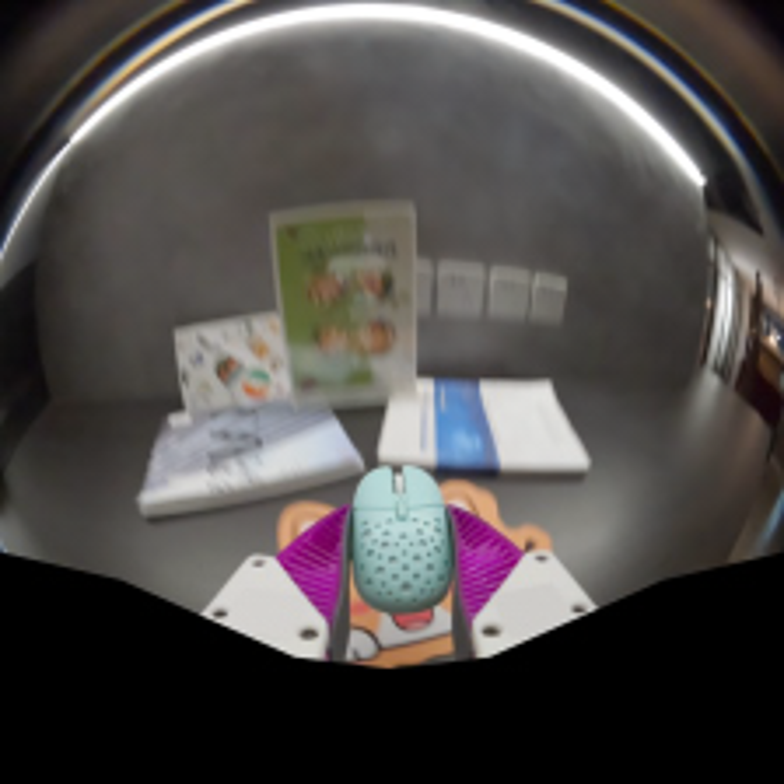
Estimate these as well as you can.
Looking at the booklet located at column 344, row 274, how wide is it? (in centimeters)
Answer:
20.4 cm
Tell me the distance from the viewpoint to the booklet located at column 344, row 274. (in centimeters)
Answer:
42.5 cm
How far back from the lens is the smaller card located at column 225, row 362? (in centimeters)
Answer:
48.2 cm
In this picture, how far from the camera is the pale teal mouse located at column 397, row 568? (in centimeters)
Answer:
10.7 cm
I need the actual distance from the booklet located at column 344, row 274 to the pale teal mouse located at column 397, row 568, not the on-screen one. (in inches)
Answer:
16.0 in
